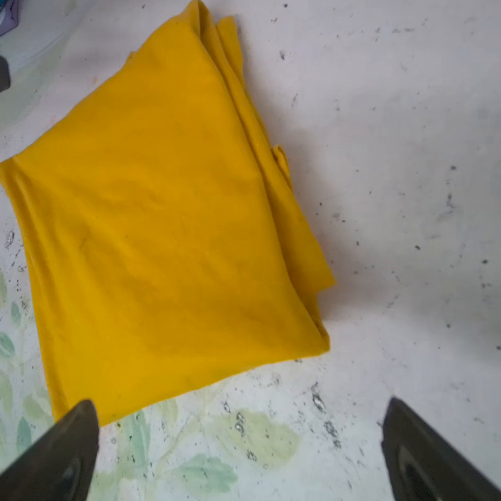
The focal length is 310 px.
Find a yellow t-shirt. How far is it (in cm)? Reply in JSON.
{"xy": [178, 267], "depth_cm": 18.5}
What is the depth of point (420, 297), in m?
0.154
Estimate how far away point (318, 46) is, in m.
0.186
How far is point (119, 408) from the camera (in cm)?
20.3
